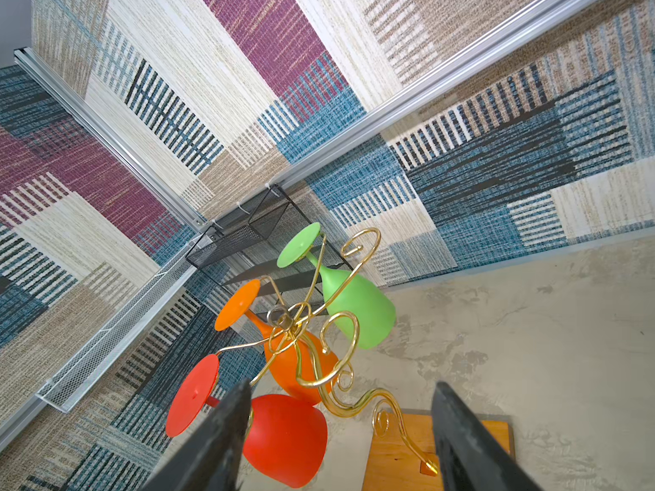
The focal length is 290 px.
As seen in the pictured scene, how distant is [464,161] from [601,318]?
30.8 cm

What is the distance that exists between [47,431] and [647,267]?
3.613 ft

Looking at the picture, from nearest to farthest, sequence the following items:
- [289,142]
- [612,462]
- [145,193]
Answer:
[612,462], [289,142], [145,193]

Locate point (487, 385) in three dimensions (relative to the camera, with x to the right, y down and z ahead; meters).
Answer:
(0.252, 0.206, 0.441)

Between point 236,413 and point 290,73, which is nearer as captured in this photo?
point 236,413

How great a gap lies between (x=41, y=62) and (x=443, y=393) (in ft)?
3.495

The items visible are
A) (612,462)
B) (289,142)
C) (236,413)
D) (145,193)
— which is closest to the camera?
(236,413)

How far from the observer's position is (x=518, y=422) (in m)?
0.384

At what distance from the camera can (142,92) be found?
656 millimetres

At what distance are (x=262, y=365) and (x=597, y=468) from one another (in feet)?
2.793

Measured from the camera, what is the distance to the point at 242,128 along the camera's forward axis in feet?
2.068

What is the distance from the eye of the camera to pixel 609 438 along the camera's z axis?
0.319 metres

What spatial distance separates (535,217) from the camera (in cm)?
52.4

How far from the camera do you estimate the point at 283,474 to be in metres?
0.332

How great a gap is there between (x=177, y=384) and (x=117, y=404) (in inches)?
5.05

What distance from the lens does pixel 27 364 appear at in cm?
60.8

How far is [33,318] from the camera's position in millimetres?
628

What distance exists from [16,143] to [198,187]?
0.374 metres

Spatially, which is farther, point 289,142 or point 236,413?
point 289,142

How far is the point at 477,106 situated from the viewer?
447 millimetres

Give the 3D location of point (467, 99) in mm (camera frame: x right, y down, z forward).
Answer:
(227, -221, 446)

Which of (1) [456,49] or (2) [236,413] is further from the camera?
(1) [456,49]

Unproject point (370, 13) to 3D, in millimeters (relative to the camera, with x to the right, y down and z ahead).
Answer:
(65, -322, 413)
